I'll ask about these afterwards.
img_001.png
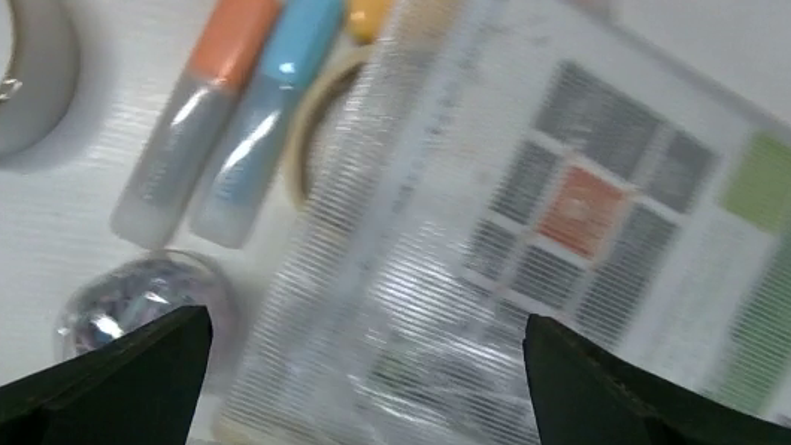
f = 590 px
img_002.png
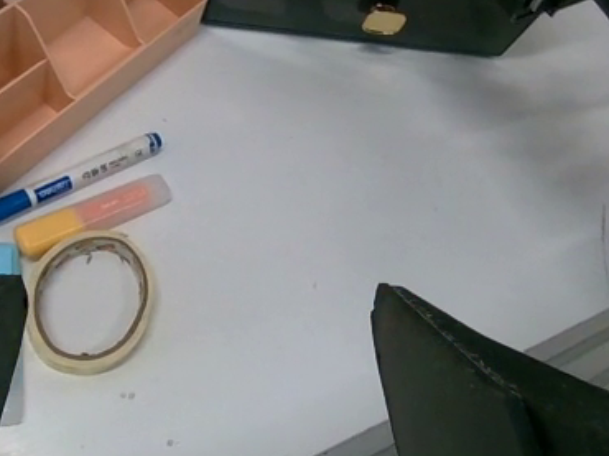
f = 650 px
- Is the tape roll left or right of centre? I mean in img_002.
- Left.
